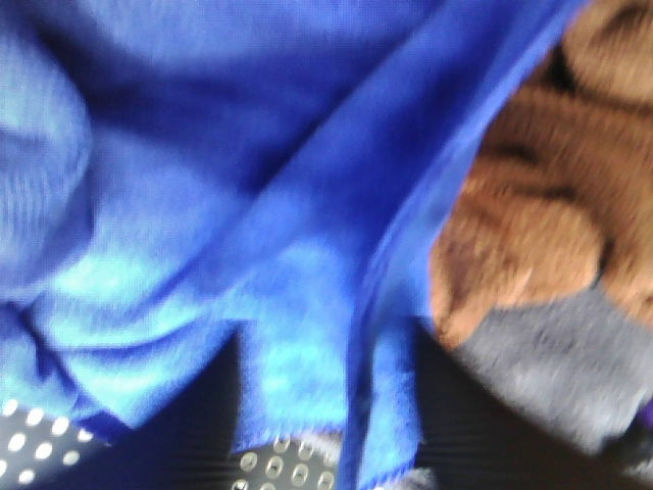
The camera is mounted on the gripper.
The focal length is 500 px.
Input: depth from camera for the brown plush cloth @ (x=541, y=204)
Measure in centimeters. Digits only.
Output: 12.4
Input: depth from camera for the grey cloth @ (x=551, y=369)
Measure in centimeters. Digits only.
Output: 13.9
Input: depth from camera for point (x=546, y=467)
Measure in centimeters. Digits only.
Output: 6.3
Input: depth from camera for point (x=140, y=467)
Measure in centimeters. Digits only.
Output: 6.3
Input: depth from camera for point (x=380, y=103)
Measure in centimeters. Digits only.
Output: 12.0
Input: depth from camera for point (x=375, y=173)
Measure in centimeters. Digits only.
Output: 12.9
